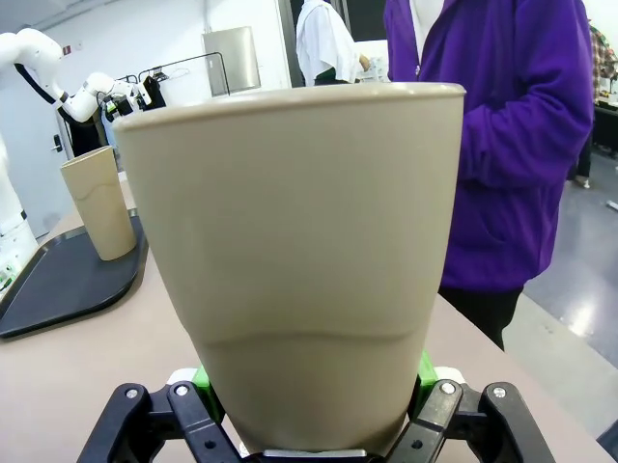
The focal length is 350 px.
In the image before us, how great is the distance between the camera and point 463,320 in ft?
0.863

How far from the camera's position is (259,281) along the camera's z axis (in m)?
0.069

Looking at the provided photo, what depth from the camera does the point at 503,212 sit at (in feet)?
1.603

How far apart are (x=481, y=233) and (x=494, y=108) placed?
0.197 meters

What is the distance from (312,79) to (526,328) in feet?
7.205

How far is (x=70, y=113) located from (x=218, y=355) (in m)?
1.181

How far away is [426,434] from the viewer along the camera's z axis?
7.6 centimetres

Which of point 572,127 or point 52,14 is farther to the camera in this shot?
point 52,14

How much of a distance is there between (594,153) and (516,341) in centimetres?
369.2

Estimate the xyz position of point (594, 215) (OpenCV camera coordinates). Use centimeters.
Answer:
(215.8, -18.9, 208.5)

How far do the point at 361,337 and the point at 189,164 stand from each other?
0.169 ft

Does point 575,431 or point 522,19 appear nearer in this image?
point 575,431

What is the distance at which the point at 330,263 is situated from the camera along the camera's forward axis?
66 mm

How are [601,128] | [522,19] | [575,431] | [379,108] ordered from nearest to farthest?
[379,108], [575,431], [522,19], [601,128]

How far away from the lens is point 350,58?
2.080 metres

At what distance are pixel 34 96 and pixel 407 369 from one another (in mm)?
4705

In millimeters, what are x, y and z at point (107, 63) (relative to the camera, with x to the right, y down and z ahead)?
(-2454, -2105, 3282)

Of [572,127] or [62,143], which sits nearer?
[572,127]

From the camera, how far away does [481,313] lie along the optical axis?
588 mm

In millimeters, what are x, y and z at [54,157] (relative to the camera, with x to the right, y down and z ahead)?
(-3094, -983, 3288)

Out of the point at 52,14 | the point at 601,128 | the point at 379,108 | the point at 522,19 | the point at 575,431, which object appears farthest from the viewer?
the point at 601,128

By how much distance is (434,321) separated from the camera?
0.268 m

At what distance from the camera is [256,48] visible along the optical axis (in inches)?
158.41
